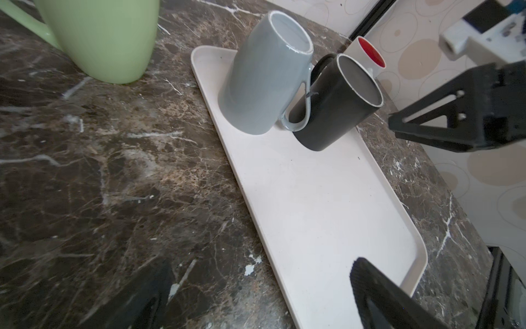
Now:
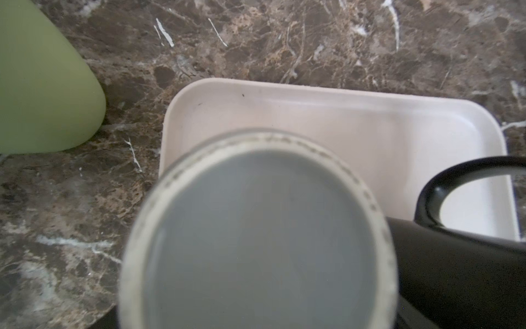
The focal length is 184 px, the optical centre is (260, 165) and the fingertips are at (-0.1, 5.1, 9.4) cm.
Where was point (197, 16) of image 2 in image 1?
[177, 22]
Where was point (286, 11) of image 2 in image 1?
[221, 25]
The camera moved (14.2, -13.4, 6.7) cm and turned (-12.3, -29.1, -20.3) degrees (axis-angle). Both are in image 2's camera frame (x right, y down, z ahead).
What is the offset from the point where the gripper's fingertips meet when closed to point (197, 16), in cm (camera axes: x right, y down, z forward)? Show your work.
In image 1: (177, 22)
Lens distortion: small
Without the rotation = (177, 22) rotated by (12.3, 29.1, 20.3) degrees = (339, -57)
Shift in x = 339 - 197 = 142 px
Pixels from centre = 339 - 260 = 79 px
Depth = (focal length · move right - pixels from centre · move ahead) / shift = (184 · 14.2 - 79 · 6.7) / 142 = (2612.8 - 529.3) / 142 = 2083.5 / 142 = 14.7 cm
Right of the camera ≈ -5.0 cm
Down from the camera ≈ -11.1 cm
Offset = (right, down, depth) - fingertips = (-5.0, -11.1, 14.7) - (-0.1, 5.1, 9.4) = (-4.9, -16.2, 5.3) cm
Would the fingertips close on that exact spot? no
